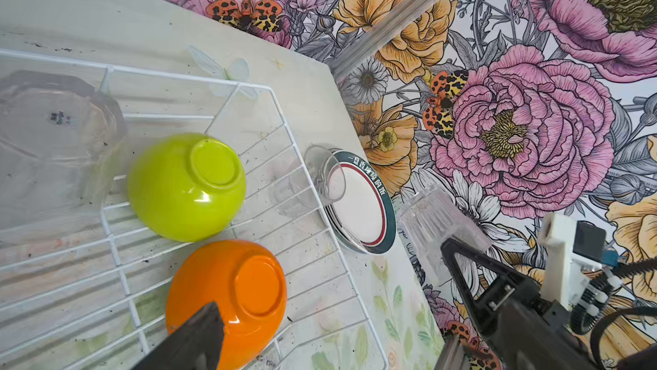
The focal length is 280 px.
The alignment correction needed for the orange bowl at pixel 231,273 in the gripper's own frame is 116 millimeters to the left and 114 millimeters down.
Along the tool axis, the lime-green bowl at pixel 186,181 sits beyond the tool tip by 166 millimeters.
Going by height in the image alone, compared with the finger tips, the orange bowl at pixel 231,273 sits higher.
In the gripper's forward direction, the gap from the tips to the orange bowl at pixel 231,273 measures 126 millimeters.
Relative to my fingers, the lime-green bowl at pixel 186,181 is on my left.
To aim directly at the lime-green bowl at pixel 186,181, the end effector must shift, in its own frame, down.
